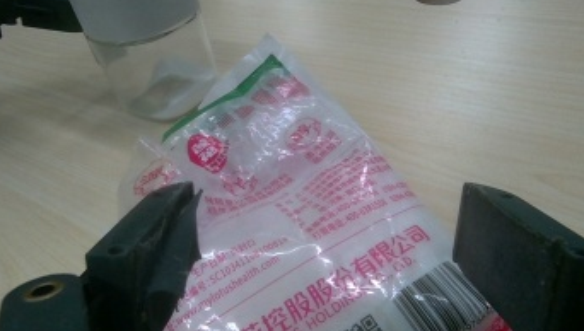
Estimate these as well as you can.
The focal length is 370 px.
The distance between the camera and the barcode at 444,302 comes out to 116 mm.
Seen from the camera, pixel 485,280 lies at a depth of 86 mm.
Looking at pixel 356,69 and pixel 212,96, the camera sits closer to pixel 212,96.
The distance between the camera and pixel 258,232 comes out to 136 mm.
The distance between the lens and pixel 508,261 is 78 mm.
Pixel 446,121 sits 256 mm from the camera.
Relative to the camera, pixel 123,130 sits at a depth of 297 mm.
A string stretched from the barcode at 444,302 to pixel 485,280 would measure 35 mm.
